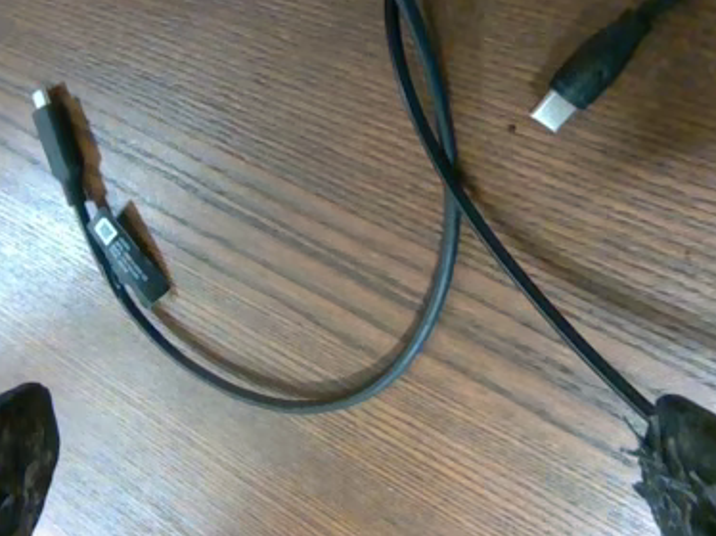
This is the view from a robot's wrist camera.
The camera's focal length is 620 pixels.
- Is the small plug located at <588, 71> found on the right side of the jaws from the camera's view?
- yes
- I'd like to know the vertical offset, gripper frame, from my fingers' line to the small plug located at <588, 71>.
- up 0.041 meters
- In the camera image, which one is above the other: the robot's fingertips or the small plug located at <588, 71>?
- the small plug located at <588, 71>
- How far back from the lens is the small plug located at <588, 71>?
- ~0.127 meters
